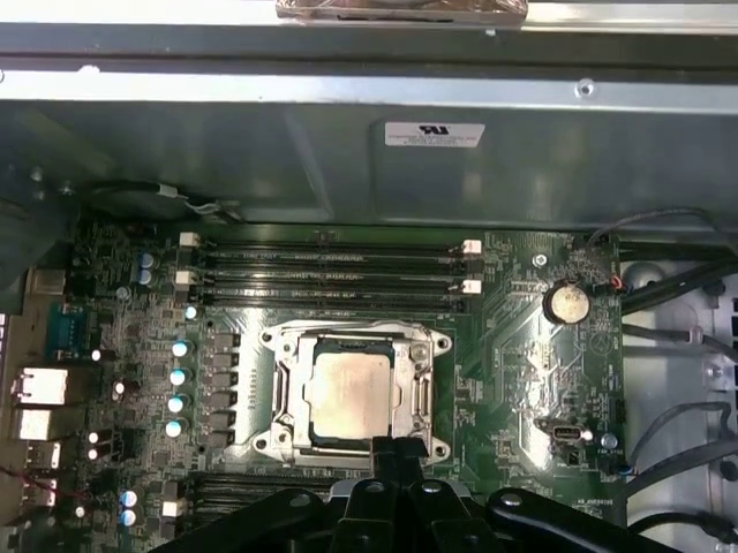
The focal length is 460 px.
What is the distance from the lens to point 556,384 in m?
0.244

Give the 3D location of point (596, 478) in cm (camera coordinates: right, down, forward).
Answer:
(12.1, 10.3, 23.8)

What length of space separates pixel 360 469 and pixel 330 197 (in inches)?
5.51

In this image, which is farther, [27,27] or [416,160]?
[416,160]

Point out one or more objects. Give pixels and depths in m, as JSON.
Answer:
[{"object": "cpu", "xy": [354, 395], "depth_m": 0.238}, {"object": "metal-framed socket", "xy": [286, 398], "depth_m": 0.242}, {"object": "white label", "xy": [435, 135], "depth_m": 0.147}]

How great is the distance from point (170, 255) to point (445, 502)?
211 millimetres

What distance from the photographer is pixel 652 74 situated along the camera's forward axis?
104 mm

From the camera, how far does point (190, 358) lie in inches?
9.84

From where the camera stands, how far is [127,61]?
4.24 inches

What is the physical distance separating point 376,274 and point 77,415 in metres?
0.176

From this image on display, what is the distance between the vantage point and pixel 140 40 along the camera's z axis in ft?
0.353

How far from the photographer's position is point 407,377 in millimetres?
240

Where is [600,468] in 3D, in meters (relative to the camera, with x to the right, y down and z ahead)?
(0.122, 0.097, 0.238)

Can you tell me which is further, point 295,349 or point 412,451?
point 295,349

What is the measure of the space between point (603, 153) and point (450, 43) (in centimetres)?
7.9

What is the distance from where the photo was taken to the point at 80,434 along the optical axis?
0.243m

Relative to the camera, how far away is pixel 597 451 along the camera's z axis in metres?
0.240

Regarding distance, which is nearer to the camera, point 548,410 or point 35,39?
point 35,39
